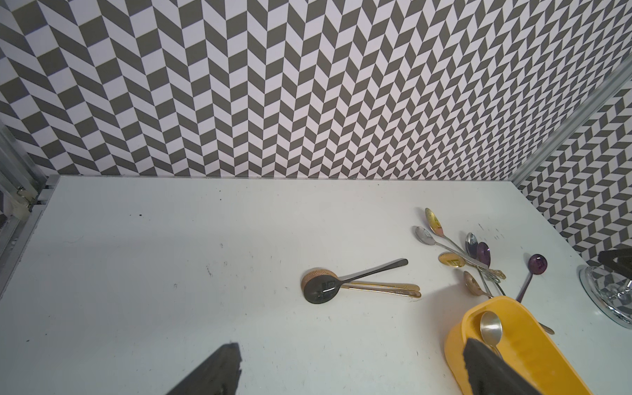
what is distance of pixel (413, 138) to the camera
(in inches)
About 21.3 in.
How far is pixel (413, 138) away from pixel (322, 55) (inches)?
About 11.1 in.
Quick one: pixel (285, 369) nearer the lens than pixel (322, 55)? Return a boolean.
True
Camera distance of pixel (129, 66) (inches)?
About 13.5 in.
How far does pixel (163, 97) lie from the point of view of this shot (inches)?
About 14.7 in.
Judging from the image, how far is pixel (60, 186) from pixel (317, 83) (inches)?
About 17.0 in.
Tell me the distance between pixel (129, 66) and pixel (285, 369). (in inches)
About 16.6 in.
